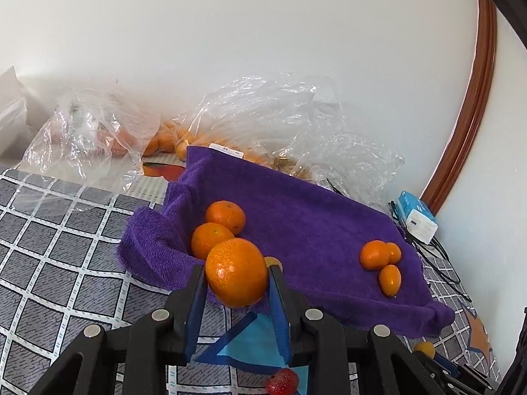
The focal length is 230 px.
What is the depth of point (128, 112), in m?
0.29
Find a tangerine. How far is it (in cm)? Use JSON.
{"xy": [234, 267], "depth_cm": 10.4}
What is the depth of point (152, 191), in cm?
27.7
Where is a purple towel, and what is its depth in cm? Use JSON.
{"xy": [307, 225], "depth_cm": 30.4}
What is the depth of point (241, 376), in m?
0.13
